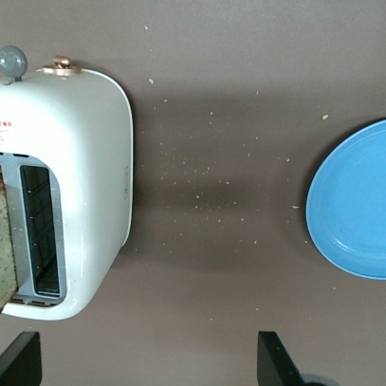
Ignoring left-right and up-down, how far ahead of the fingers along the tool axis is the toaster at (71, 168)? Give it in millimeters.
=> The toaster at (71, 168) is 132 mm ahead.
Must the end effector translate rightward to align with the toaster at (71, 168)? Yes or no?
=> No
